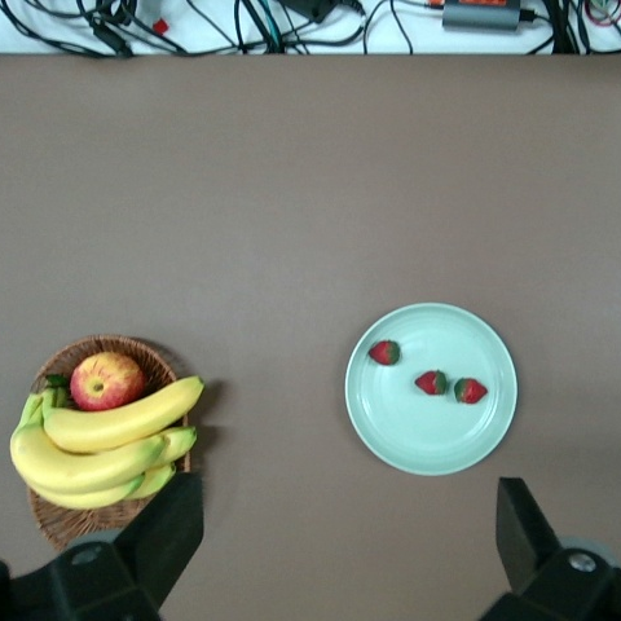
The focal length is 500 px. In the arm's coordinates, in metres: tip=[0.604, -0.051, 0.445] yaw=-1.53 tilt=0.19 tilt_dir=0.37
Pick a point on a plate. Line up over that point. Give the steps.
Plate: at (424, 434)
Spot straight below the gripper: (397, 400)
Gap right in the picture ≈ 0.031 m
Gap up in the picture ≈ -0.040 m
Picture right, in the arm's axes = (cos(yaw), sin(yaw)) = (cos(-1.53), sin(-1.53)) = (0.041, -0.999)
Picture up, in the arm's axes = (-sin(yaw), cos(yaw)) = (0.999, 0.041)
Move = gap right × picture right + gap up × picture up = 0.031 × (0.041, -0.999) + (-0.040) × (0.999, 0.041) = (-0.039, -0.033) m
Target = tip + move = (0.604, -0.051) + (-0.039, -0.033) = (0.565, -0.084) m
Length of the move = √((-0.039)² + (-0.033)²) = 0.051 m
Lined up before the move (within 0.02 m)? 0.051 ≥ 0.02, so no
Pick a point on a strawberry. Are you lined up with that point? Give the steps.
Strawberry: at (431, 382)
Spot straight below the gripper: (397, 400)
Gap right in the picture ≈ 0.041 m
Gap up in the picture ≈ 0.022 m
Picture right, in the arm's axes = (cos(yaw), sin(yaw)) = (cos(-1.53), sin(-1.53)) = (0.041, -0.999)
Picture up, in the arm's axes = (-sin(yaw), cos(yaw)) = (0.999, 0.041)
Move = gap right × picture right + gap up × picture up = 0.041 × (0.041, -0.999) + 0.022 × (0.999, 0.041) = (0.024, -0.040) m
Target = tip + move = (0.604, -0.051) + (0.024, -0.040) = (0.628, -0.091) m
Length of the move = √(0.024² + (-0.040)²) = 0.047 m
Lined up (within 0.02 m)? 0.047 ≥ 0.02, so no
